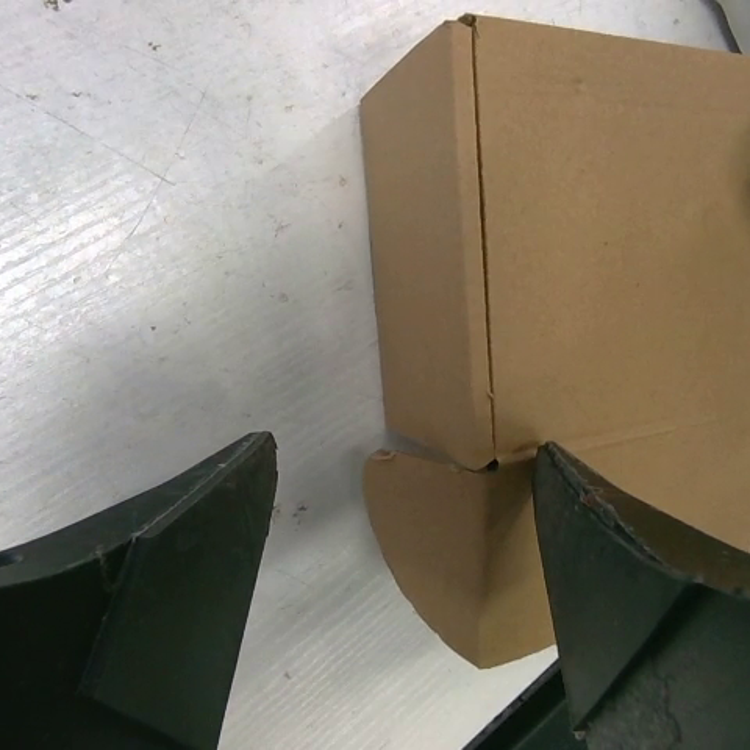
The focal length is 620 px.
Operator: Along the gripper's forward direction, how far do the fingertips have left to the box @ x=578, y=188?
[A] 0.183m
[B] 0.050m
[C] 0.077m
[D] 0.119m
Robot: B
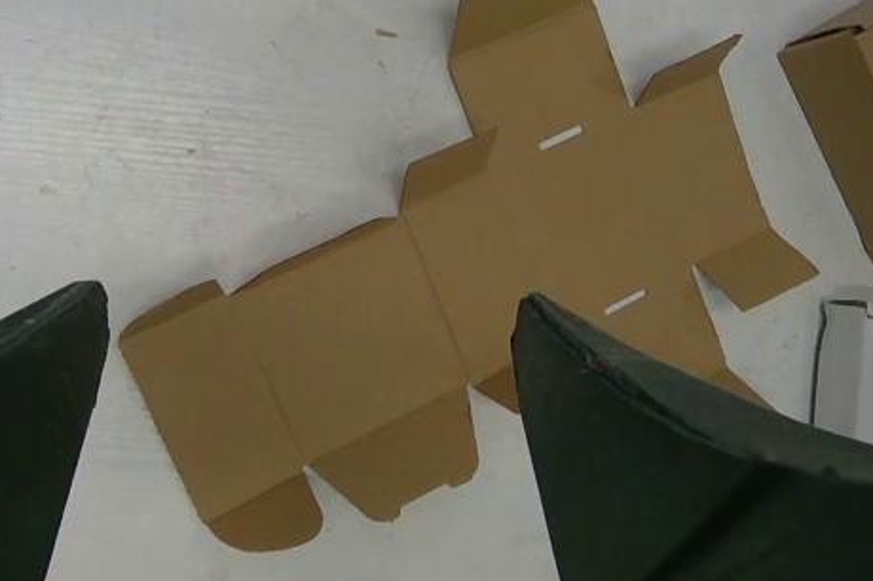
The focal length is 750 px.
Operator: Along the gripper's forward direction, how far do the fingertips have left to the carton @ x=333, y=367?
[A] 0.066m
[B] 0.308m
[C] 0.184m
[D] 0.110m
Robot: D
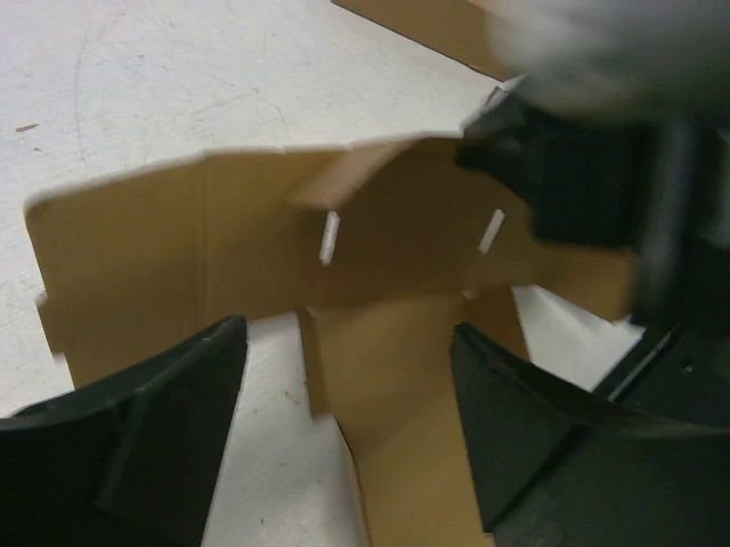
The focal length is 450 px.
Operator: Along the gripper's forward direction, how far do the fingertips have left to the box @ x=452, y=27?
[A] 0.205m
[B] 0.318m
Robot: B
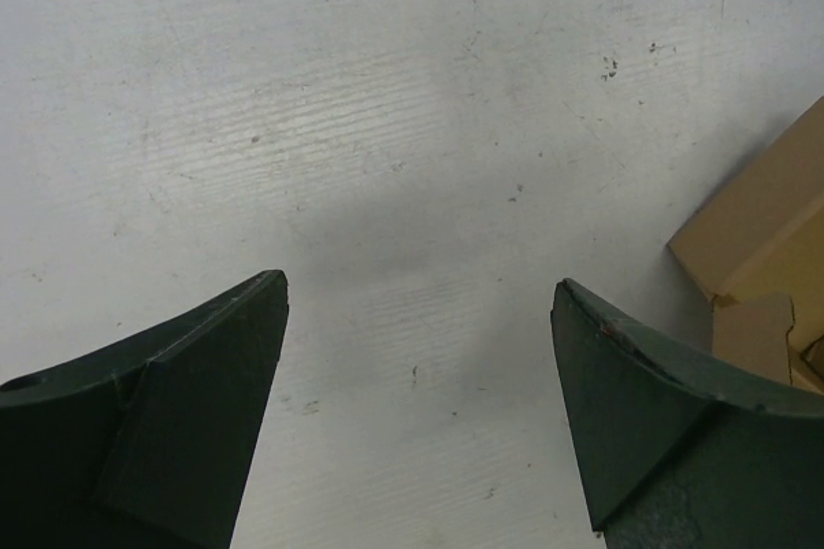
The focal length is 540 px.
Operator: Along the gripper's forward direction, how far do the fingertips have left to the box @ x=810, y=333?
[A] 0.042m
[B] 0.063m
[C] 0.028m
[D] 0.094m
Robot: B
